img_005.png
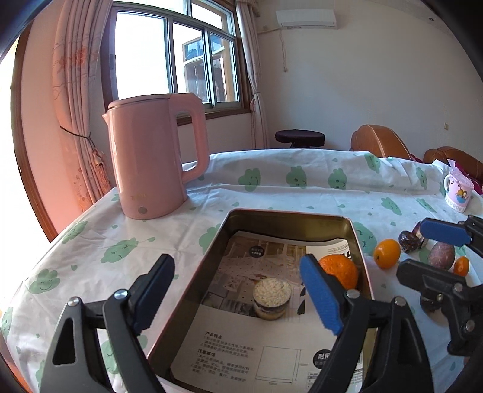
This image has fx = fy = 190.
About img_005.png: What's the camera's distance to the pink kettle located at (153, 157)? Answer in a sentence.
It's about 0.279 m away.
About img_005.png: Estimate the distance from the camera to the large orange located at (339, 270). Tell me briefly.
Depth: 0.141 m.
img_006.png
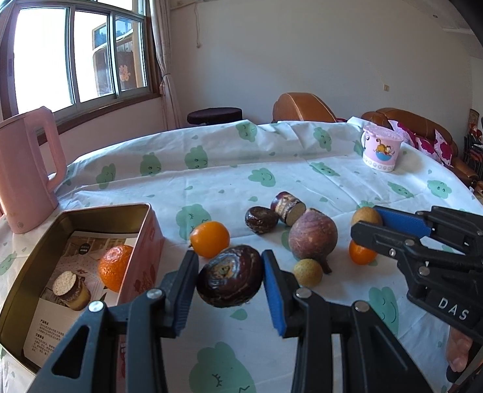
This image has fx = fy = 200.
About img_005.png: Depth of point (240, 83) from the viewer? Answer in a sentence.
Its depth is about 1.914 m.
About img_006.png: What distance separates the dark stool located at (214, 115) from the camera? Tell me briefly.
1.894 m from the camera.
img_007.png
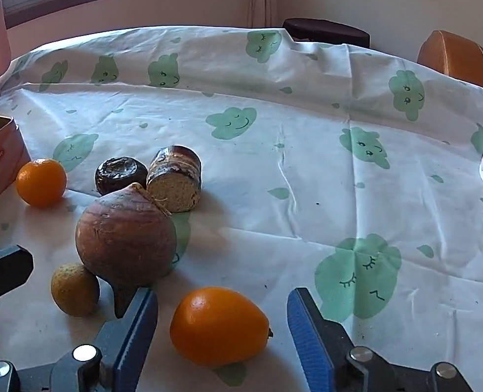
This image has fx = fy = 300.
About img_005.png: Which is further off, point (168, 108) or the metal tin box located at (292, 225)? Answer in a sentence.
That's point (168, 108).
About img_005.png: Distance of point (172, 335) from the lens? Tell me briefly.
0.109 m from the camera.
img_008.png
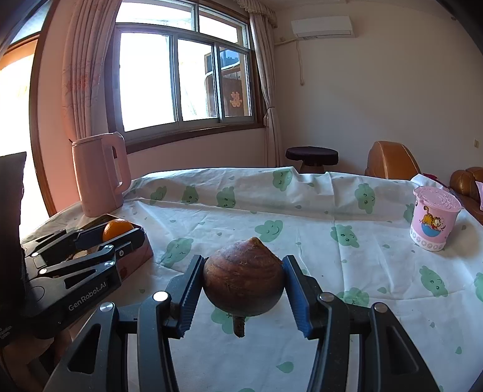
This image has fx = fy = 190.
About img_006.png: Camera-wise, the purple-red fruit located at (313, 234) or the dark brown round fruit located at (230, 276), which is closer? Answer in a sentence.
Pretty sure it's the dark brown round fruit.
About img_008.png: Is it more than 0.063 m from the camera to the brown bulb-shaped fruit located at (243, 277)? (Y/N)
Y.
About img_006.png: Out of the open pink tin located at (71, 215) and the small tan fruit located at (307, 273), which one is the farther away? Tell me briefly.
Farther: the open pink tin
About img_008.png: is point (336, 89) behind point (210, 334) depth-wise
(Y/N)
Y.
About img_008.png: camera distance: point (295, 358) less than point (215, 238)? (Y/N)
Y.
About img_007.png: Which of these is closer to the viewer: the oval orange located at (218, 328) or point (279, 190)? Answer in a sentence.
The oval orange located at (218, 328) is the nearer one.
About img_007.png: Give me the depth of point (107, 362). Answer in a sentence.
That's 0.066 m.
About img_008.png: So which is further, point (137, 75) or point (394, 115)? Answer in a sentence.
Point (394, 115) is the farther one.
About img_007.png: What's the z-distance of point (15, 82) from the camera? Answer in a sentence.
It's about 0.387 m away.
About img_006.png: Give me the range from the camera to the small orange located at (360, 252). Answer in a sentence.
Its depth is about 0.166 m.
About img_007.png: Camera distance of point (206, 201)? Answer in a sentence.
It's roughly 0.196 m from the lens.
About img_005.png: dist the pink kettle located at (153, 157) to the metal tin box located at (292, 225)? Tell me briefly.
0.239 m or so.
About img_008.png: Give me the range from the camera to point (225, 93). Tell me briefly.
1.888 m, roughly.
